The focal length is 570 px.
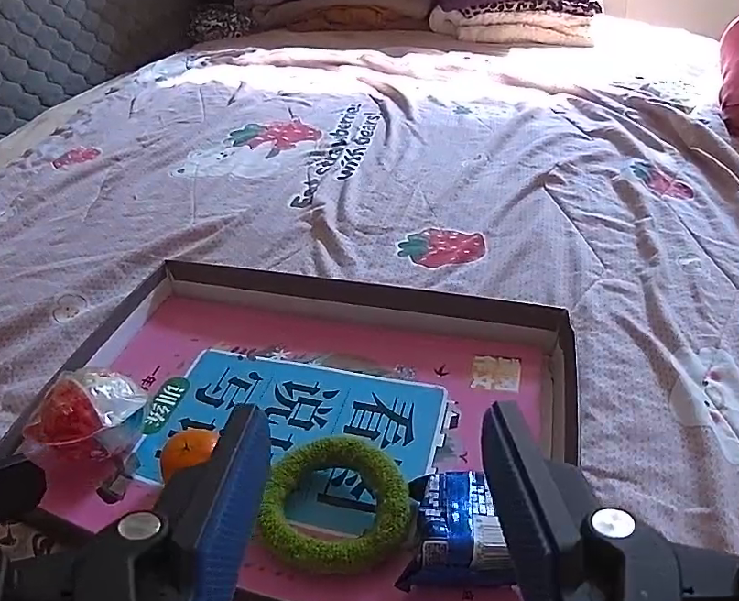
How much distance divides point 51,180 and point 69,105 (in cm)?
31.9

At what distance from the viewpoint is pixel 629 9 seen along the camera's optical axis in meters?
2.25

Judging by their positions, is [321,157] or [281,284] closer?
[281,284]

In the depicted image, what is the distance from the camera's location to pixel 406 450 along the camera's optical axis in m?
0.30

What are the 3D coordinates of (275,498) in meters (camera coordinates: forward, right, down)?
(0.258, -0.046, 0.096)

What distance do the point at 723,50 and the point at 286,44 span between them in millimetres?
834

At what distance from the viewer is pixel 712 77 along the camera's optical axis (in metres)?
0.89

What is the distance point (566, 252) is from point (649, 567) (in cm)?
41.4

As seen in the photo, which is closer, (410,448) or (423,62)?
(410,448)

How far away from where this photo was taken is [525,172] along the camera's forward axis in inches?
22.05

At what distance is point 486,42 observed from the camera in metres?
1.08

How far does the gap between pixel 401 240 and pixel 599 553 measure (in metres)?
0.42

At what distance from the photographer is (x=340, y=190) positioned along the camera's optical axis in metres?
0.55

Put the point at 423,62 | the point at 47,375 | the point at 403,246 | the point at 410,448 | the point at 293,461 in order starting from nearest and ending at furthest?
1. the point at 293,461
2. the point at 410,448
3. the point at 47,375
4. the point at 403,246
5. the point at 423,62

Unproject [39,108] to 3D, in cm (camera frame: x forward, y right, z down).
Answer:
(86.4, -61.0, -34.4)

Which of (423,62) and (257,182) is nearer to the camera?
(257,182)

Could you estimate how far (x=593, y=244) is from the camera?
46.4cm

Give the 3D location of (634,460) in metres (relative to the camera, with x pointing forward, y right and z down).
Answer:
(0.286, 0.149, 0.092)

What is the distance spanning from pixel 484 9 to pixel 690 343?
96.8 centimetres

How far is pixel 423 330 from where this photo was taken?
382 mm

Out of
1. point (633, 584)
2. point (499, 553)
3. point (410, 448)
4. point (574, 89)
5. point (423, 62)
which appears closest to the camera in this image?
point (633, 584)

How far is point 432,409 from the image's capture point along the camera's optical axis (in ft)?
1.07

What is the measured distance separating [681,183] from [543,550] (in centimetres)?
57.5
